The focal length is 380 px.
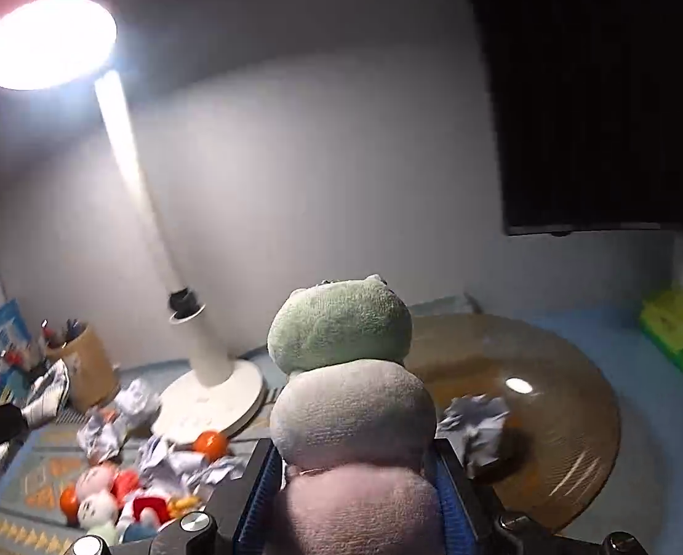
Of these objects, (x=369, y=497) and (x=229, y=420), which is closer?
(x=369, y=497)

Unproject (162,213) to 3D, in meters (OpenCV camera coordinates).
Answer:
(-0.231, -0.091, 0.454)

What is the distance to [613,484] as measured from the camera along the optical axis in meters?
0.222

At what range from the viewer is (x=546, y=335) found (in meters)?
0.323

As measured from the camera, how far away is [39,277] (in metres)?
0.495

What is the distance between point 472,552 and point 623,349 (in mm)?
452

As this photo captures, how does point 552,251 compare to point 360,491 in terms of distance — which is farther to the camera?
point 552,251

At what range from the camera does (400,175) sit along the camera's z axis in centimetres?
42.7

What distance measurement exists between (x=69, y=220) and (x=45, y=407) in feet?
1.468

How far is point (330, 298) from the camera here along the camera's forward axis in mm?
127

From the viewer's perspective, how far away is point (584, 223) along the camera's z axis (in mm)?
319

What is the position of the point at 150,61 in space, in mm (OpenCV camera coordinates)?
(-233, -282, 376)

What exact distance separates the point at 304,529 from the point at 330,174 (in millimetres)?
398

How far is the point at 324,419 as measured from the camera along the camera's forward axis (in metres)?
0.099

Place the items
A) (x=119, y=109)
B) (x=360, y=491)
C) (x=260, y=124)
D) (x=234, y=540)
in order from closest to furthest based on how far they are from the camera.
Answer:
(x=234, y=540) → (x=360, y=491) → (x=119, y=109) → (x=260, y=124)

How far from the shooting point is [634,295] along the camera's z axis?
456mm

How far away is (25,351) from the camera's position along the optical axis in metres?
0.479

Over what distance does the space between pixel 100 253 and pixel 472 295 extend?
0.528m

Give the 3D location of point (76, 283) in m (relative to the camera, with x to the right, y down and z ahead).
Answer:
(-0.419, -0.011, 0.498)

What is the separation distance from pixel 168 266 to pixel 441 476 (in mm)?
389

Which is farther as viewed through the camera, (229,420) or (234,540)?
(229,420)

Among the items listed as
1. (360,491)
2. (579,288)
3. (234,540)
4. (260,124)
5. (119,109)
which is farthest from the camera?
(579,288)

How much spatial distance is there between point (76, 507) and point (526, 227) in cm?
55.0
